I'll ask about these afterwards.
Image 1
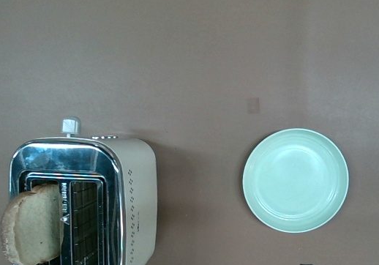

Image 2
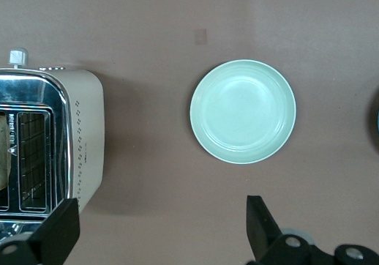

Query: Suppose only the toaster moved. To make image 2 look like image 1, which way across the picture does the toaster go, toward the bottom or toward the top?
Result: toward the bottom
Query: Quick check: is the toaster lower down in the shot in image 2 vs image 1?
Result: no
